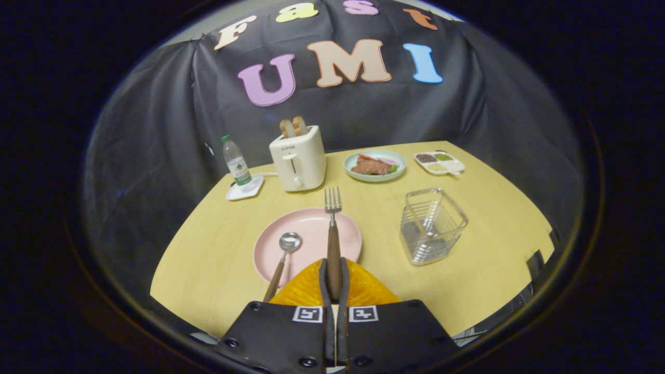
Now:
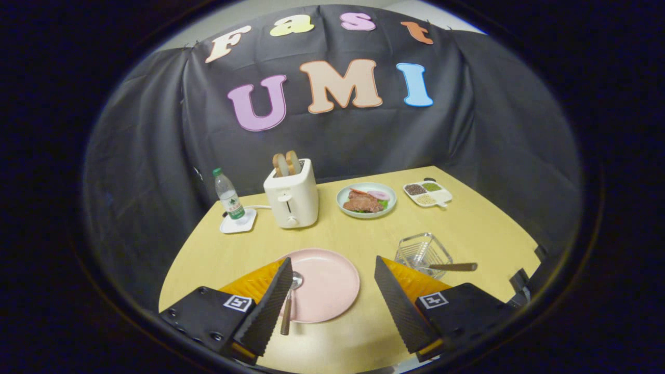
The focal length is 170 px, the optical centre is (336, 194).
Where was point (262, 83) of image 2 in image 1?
[271, 62]
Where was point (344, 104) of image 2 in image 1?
[352, 78]
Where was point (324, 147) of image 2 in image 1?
[334, 119]
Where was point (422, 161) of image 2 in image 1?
[434, 136]
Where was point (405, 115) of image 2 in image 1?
[415, 90]
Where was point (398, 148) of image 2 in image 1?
[409, 121]
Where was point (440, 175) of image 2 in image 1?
[453, 149]
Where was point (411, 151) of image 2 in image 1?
[423, 126]
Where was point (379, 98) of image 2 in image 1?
[388, 74]
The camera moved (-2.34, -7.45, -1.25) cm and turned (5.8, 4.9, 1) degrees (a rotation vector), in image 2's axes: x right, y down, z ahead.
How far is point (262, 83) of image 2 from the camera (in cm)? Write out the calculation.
Match in image 1: (271, 62)
Lens distortion: too large to triangulate
Estimated depth ~ 57.9 cm
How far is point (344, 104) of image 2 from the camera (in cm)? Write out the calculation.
Match in image 1: (352, 78)
Lens distortion: too large to triangulate
Estimated depth ~ 67.5 cm
